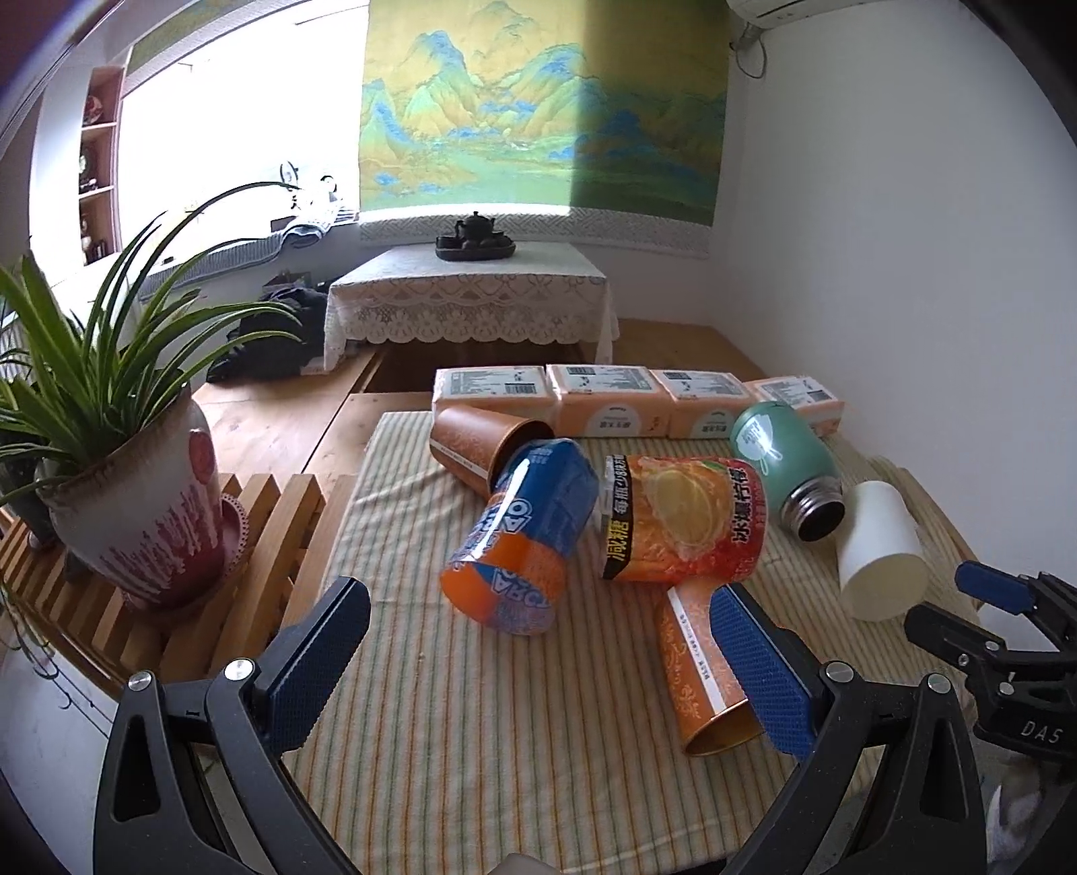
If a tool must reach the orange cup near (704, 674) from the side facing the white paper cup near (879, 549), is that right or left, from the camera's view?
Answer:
Right.
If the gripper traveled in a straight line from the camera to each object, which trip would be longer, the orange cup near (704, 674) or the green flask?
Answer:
The green flask.
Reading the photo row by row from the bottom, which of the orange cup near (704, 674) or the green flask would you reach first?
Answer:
The orange cup.
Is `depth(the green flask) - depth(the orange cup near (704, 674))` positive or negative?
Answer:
Positive.
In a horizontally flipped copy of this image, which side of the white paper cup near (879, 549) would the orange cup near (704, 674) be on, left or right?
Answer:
Right.
